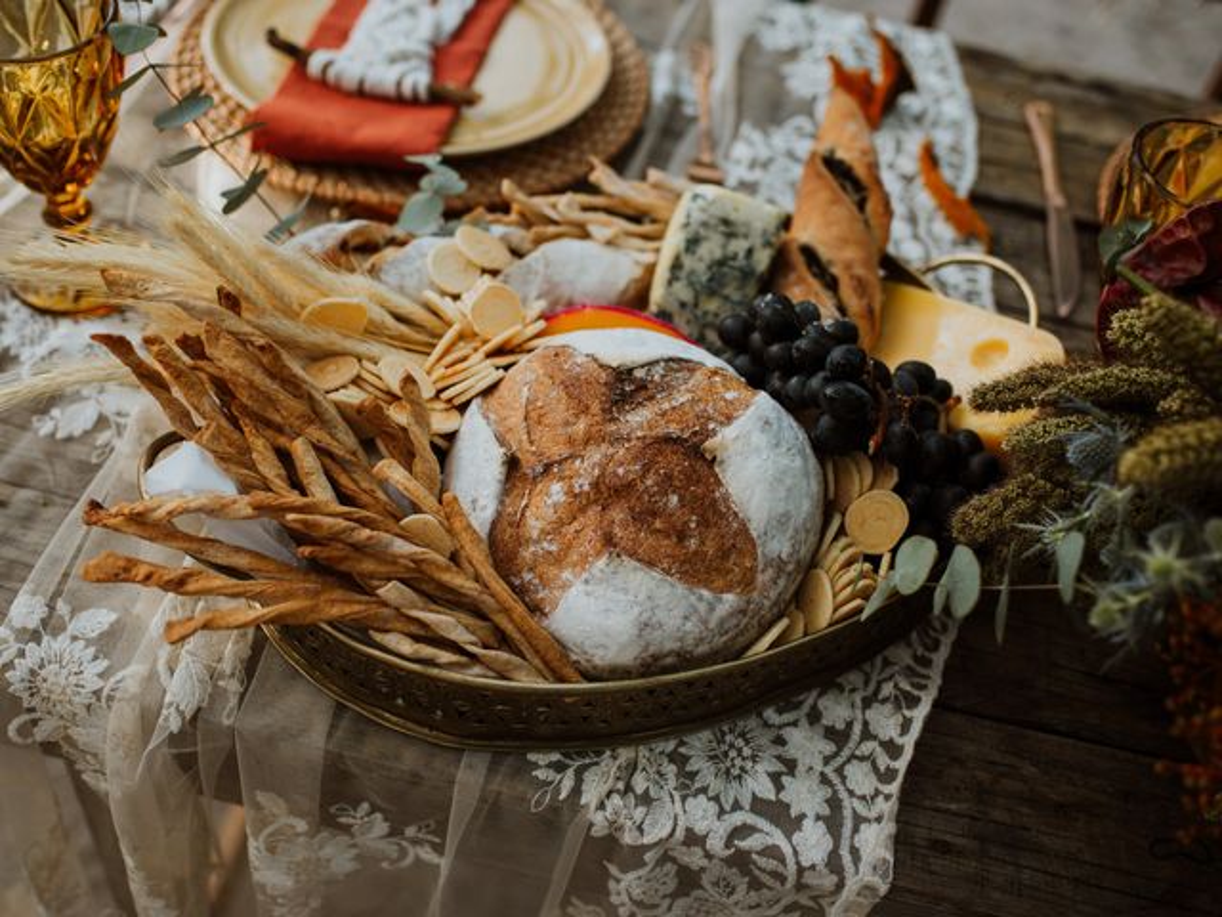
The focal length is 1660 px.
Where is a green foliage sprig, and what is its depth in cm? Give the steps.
Pixel: (191, 115)
Edge pixels: (111, 23), (283, 235)
Size in the image = √((283 − 111)² + (235 − 23)²) = 273 px
Actual size ≈ 18.1 cm
Depth = focal length × actual size ÷ size in the image = 1660 × 18.1 ÷ 273 = 110.1 cm
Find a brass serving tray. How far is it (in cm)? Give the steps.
Pixel: (568, 703)
Edge pixels: (270, 640), (911, 629)
Size in the image = √((911 − 270)² + (640 − 629)²) = 641 px
Actual size ≈ 37.3 cm
Depth = focal length × actual size ÷ size in the image = 1660 × 37.3 ÷ 641 = 96.6 cm
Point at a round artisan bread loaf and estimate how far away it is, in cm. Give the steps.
Pixel: (638, 501)
Edge pixels: (485, 398), (787, 600)
Size in the image = √((787 − 485)² + (600 − 398)²) = 363 px
Actual size ≈ 21.6 cm
Depth = focal length × actual size ÷ size in the image = 1660 × 21.6 ÷ 363 = 98.8 cm
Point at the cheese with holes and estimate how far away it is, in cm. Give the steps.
Pixel: (963, 348)
Edge pixels: (883, 304), (1032, 413)
Size in the image = √((1032 − 883)² + (413 − 304)²) = 185 px
Actual size ≈ 12.8 cm
Depth = focal length × actual size ÷ size in the image = 1660 × 12.8 ÷ 185 = 114.9 cm
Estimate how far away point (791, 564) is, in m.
0.997
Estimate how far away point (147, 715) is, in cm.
99.8
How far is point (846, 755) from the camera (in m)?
1.004
